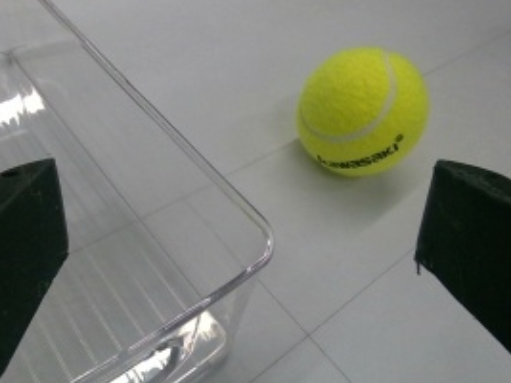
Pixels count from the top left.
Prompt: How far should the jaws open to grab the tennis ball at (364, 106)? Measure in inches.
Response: I'd put it at 2.4 in.

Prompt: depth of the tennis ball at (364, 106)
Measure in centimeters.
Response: It's 19.4 cm away.

